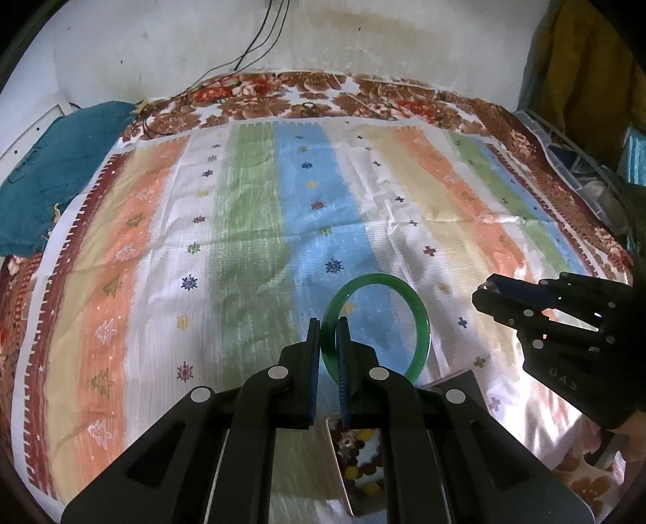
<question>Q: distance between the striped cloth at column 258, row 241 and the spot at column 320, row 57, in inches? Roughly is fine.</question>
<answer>31 inches</answer>
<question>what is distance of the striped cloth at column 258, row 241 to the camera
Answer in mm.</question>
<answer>333 millimeters</answer>
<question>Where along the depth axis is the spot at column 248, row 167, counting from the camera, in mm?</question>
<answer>427 millimeters</answer>
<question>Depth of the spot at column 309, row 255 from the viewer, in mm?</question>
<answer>326 millimeters</answer>
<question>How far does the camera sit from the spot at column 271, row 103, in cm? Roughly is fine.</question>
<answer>62 centimeters</answer>
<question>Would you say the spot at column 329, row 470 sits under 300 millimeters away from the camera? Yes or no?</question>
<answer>yes</answer>
